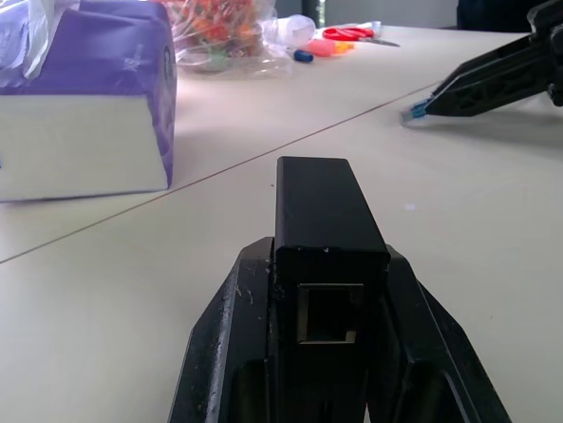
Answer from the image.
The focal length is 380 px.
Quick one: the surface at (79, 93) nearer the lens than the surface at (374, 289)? No.
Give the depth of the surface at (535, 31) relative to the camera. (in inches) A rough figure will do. Approx. 8in.
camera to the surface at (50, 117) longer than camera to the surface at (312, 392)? Yes.
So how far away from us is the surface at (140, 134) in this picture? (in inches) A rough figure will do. Approx. 7in.
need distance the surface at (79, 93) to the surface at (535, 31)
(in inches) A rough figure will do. Approx. 9in.
